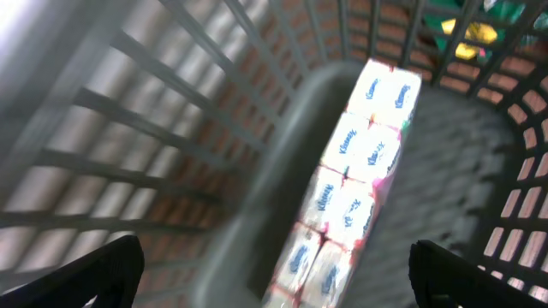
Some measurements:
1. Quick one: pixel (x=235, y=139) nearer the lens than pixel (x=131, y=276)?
No
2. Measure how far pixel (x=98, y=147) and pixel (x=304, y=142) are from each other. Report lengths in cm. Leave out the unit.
21.7
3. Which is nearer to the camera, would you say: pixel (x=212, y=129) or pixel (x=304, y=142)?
pixel (x=212, y=129)
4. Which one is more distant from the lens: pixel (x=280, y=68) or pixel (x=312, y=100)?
pixel (x=312, y=100)
